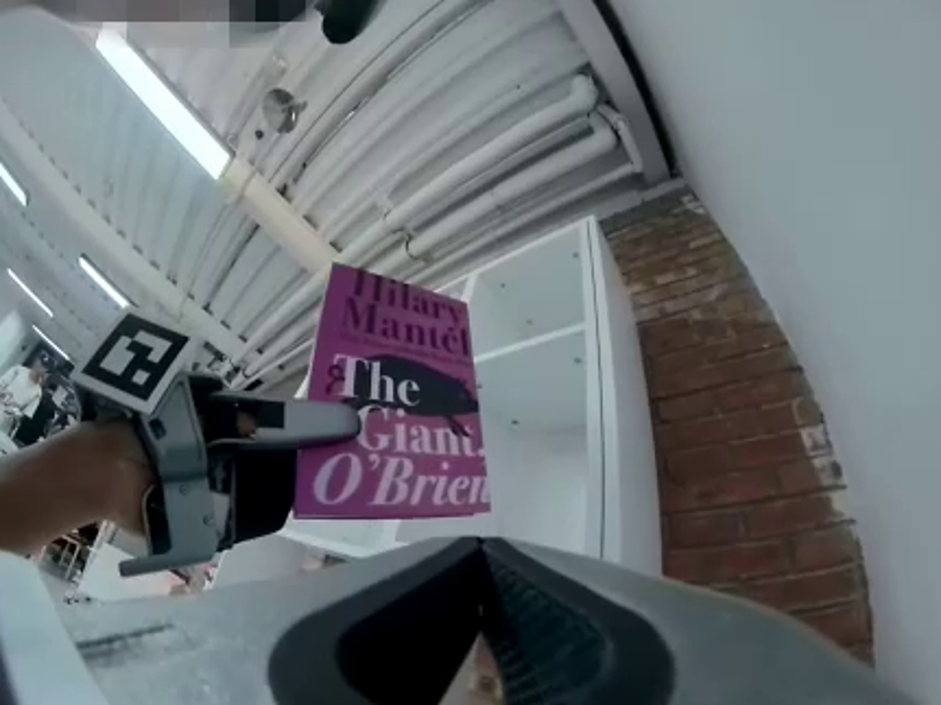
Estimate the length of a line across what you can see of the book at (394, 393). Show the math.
Physical size ≈ 15.6 cm
Edge pixels: (306, 393), (477, 393)
Apparent size = 477 - 306 = 171 px
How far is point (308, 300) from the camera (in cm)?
193.8
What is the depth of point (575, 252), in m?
0.680
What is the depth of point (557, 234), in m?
0.664
